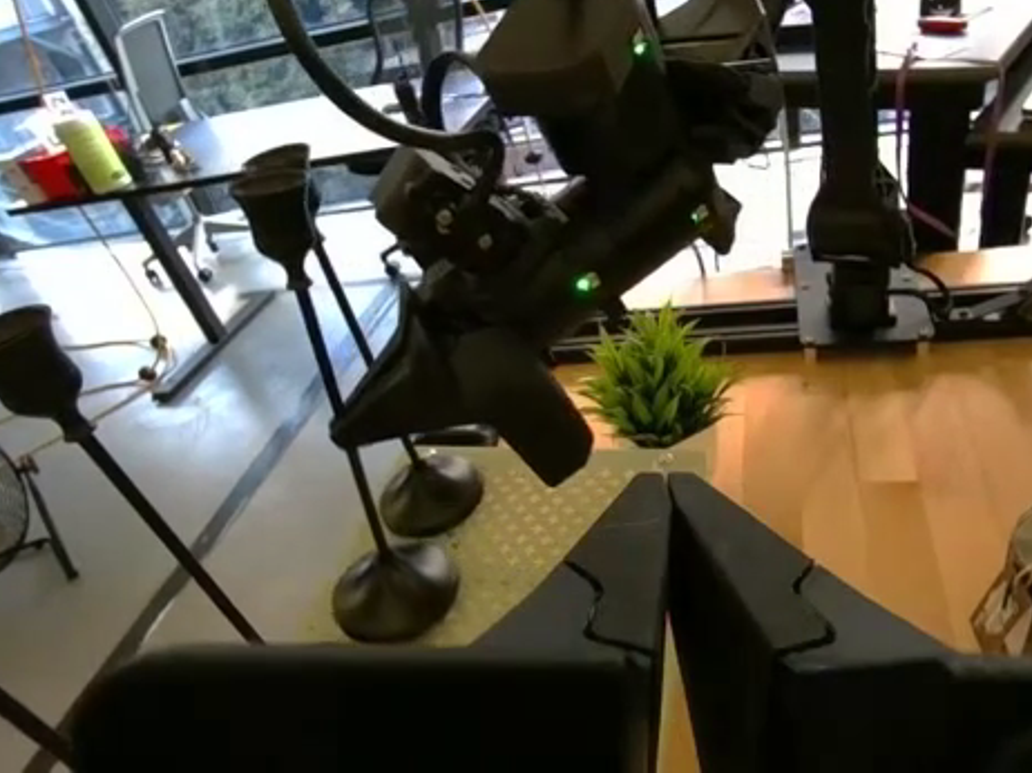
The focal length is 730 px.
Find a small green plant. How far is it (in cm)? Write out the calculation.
Pixel: (655, 392)
Endpoints: (606, 421), (705, 341)
Span in the image = √((705 - 606)² + (421 - 341)²) = 127 px
True span ≈ 10.0 cm
Distance from the camera = focal length × true span / span in the image = 730 × 10.0 / 127 = 57.5 cm
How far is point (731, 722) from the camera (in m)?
0.071
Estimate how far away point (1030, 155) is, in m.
0.926
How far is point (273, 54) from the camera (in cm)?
363.3
